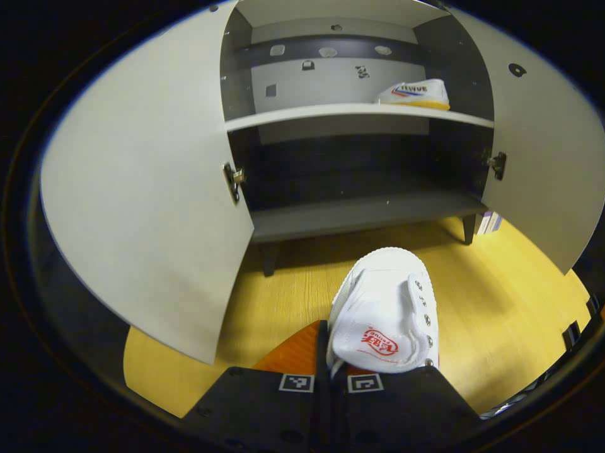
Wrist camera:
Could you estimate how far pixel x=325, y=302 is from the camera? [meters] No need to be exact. Pixel x=325, y=302 sits about 0.32 meters away.
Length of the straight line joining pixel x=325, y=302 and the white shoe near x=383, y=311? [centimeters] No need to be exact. approx 23 centimeters
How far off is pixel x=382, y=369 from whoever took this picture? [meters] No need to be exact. The depth is 0.07 meters.
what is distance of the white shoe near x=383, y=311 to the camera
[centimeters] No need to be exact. About 11 centimeters.
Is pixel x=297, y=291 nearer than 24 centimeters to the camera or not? No.
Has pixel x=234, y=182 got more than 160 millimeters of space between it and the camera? Yes.
